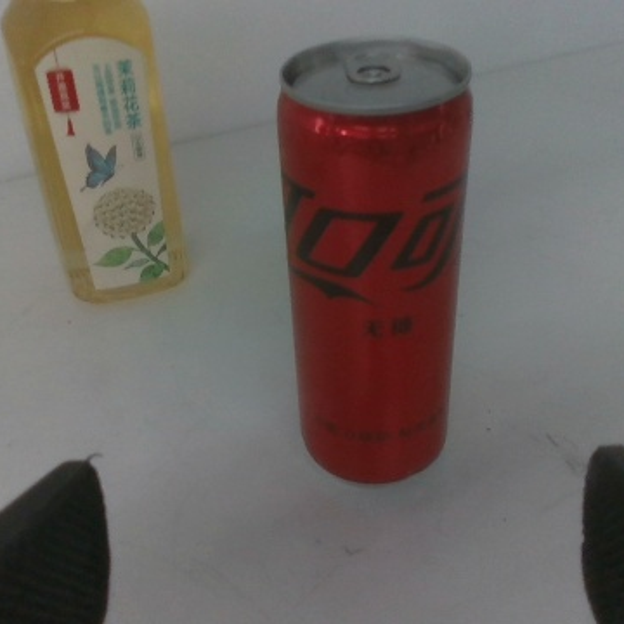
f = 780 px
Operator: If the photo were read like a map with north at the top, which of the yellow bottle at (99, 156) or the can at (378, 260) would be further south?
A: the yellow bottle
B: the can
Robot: B: the can
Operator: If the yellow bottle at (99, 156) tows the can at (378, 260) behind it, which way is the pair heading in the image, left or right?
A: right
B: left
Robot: B: left
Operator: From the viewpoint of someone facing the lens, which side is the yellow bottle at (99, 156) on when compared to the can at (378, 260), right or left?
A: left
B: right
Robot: B: right
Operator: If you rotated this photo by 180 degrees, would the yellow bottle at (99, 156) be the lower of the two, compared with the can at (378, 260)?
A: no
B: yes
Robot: B: yes
